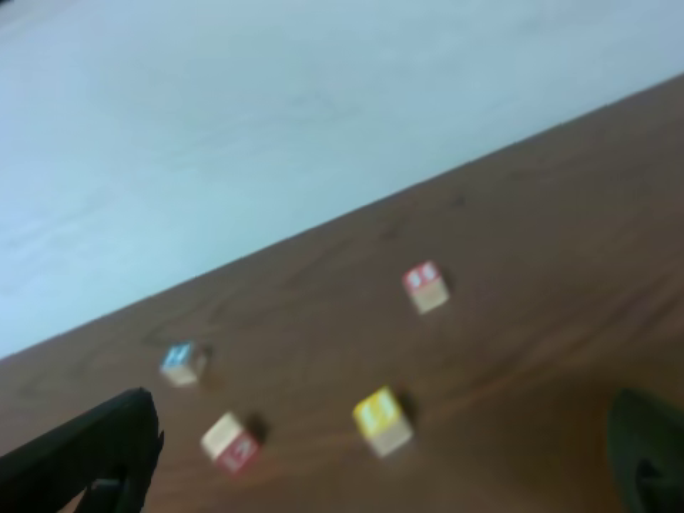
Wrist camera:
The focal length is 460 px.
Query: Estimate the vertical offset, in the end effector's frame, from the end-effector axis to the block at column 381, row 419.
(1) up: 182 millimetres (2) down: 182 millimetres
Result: 2
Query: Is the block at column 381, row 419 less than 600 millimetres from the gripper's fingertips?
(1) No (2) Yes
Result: 2
